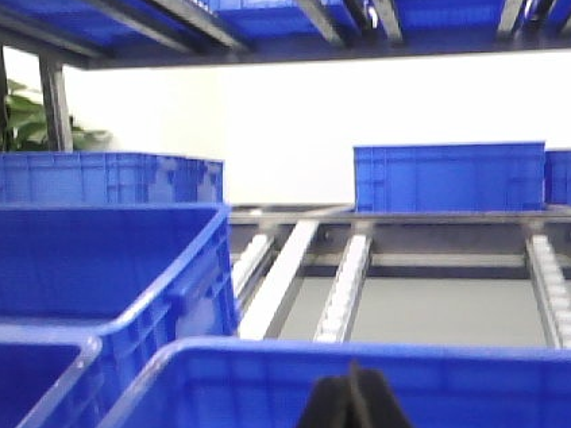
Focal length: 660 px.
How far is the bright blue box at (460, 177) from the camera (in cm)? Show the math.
Physical size ~ 41.7 cm
Opposite edges: (355, 180), (543, 176)
Size in the image = sqrt((543 - 355)**2 + (180 - 176)**2) = 188 px
Depth = focal length * physical size / size in the image = 660 * 41.7 / 188 = 146.4 cm
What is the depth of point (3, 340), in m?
0.54
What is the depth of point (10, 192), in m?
1.64
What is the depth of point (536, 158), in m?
1.47
